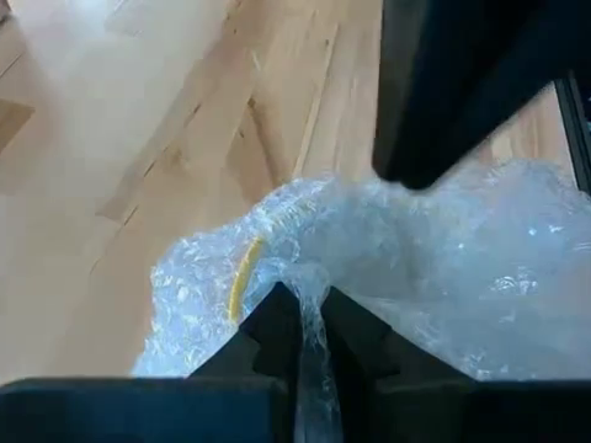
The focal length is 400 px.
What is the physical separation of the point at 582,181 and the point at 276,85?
0.244 metres

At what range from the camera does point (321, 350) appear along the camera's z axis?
0.281 ft

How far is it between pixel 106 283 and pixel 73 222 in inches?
1.84

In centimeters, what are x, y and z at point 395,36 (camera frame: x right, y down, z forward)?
(1.7, -3.2, 7.1)

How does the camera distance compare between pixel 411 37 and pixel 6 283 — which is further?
pixel 6 283

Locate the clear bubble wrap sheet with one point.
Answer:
(459, 283)

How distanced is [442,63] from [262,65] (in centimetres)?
28.4

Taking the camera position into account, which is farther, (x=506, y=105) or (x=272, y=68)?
(x=272, y=68)

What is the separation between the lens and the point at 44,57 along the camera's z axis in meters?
0.293

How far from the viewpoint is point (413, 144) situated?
0.265 feet

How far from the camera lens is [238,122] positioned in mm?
291

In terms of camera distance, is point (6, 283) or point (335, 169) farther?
point (335, 169)

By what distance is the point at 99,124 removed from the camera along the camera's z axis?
26.8 cm

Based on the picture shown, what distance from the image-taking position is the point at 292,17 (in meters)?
0.372

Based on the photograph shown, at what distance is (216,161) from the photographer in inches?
10.58

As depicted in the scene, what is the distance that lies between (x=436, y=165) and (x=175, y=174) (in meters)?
0.204

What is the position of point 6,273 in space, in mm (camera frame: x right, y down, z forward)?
(-158, 29, 205)

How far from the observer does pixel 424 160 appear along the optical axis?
0.085 m
